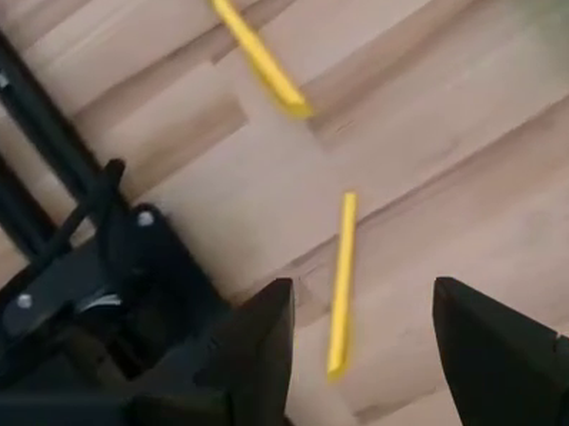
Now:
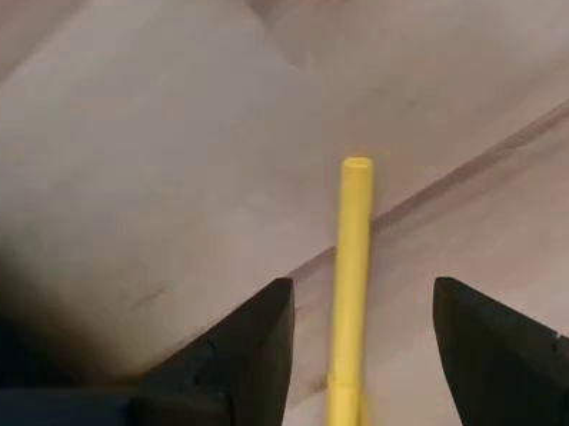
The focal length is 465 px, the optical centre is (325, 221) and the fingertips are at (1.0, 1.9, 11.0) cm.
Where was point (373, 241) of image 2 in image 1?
[356, 232]
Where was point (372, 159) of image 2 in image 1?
[356, 192]
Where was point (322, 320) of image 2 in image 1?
[329, 274]
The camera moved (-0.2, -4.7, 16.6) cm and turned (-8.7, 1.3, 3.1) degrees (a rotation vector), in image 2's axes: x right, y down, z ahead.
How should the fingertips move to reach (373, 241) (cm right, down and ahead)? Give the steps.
In image 1: (356, 232)
Lens distortion: small
Corrected for the turn = (356, 232) rotated by (8.7, -1.3, -3.1) degrees = (344, 160)
Disparity in y = 160 - 241 = -81 px
Pixels from centre = 160 - 221 = -61 px
Depth = (focal length * move down - pixels from centre * move ahead) / disparity = (465 * (-4.7) - (-61) * 16.6) / (-81) = (-2185.5 - (-1012.6)) / (-81) = -1172.9 / (-81) = 14.5 cm
Right of the camera = (x - centre x) * depth / focal length = (373 - 325) * 14.5 / 465 = 1.5 cm
Down from the camera = (y - centre y) * depth / focal length = (241 - 221) * 14.5 / 465 = 0.6 cm
From the fingertips = (right, down, depth) - fingertips = (1.5, 0.6, 14.5) - (1.0, 1.9, 11.0) = (0.5, -1.3, 3.5) cm
Between the fingers? no
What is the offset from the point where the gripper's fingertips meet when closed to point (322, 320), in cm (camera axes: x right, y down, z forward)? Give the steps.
In image 1: (329, 274)
Lens distortion: small
Corrected for the turn = (329, 274) rotated by (8.7, -1.3, -3.1) degrees = (319, 203)
Disparity in y = 203 - 320 = -117 px
Pixels from centre = 203 - 221 = -18 px
Depth = (focal length * move down - pixels from centre * move ahead) / disparity = (465 * (-4.7) - (-18) * 16.6) / (-117) = (-2185.5 - (-298.8)) / (-117) = -1886.7 / (-117) = 16.1 cm
Right of the camera = (x - centre x) * depth / focal length = (322 - 325) * 16.1 / 465 = -0.1 cm
Down from the camera = (y - centre y) * depth / focal length = (320 - 221) * 16.1 / 465 = 3.4 cm
From the fingertips = (right, down, depth) - fingertips = (-0.1, 3.4, 16.1) - (1.0, 1.9, 11.0) = (-1.1, 1.5, 5.1) cm
Between the fingers? no
